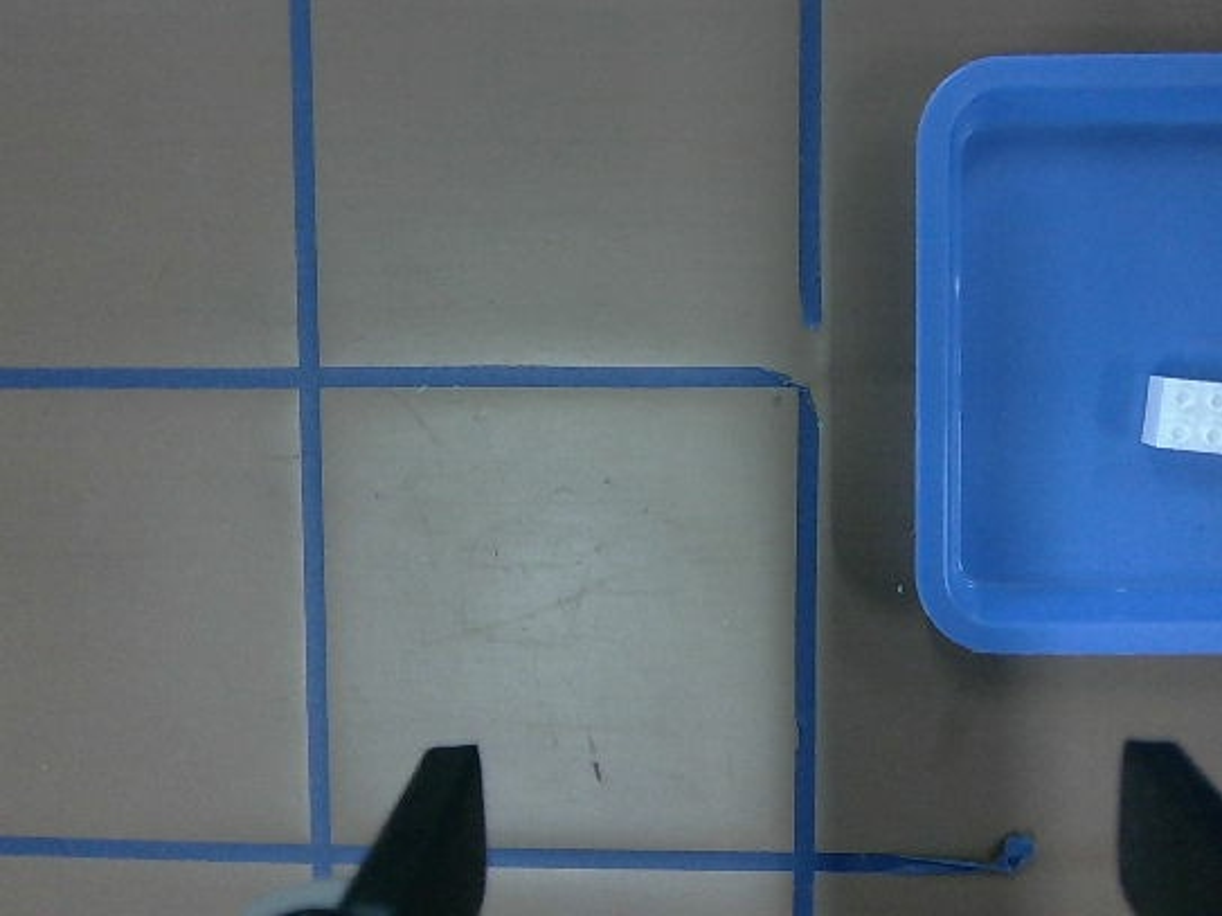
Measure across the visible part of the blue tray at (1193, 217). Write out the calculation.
True size ≈ 26.3 cm
Edges: (1178, 57), (1178, 651)
Apparent size = 651 - 57 = 594 px
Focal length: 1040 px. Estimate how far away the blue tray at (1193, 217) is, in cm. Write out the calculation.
Distance from the camera = focal length × true size / apparent size = 1040 × 26.3 / 594 = 46.0 cm
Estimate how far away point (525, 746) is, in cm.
51.6
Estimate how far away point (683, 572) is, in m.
0.508
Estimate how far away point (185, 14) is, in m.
0.497
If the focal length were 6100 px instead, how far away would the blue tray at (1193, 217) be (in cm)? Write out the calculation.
Distance from the camera = focal length × true size / apparent size = 6100 × 26.3 / 594 = 270.1 cm
